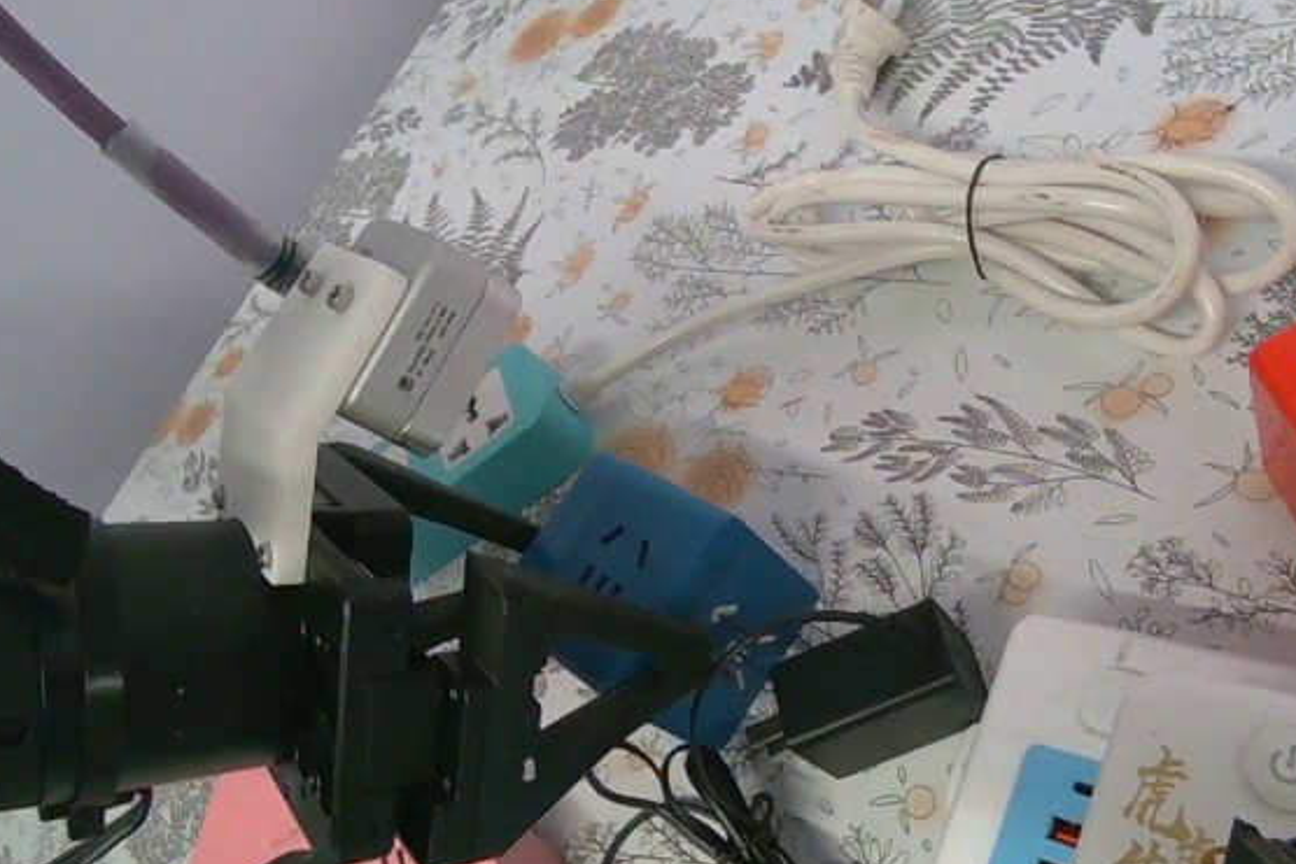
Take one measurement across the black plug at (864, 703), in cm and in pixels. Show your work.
Real span ≈ 3.5 cm
Endpoints: (838, 639), (886, 757)
Span in pixels = √((886 - 838)² + (757 - 639)²) = 127 px
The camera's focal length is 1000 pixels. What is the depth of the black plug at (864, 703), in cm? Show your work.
Distance from the camera = focal length × real span / span in pixels = 1000 × 3.5 / 127 = 27.6 cm
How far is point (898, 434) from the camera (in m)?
0.33
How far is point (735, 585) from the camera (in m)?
0.28
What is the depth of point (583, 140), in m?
0.49
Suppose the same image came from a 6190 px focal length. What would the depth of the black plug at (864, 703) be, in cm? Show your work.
Distance from the camera = focal length × real span / span in pixels = 6190 × 3.5 / 127 = 170.6 cm
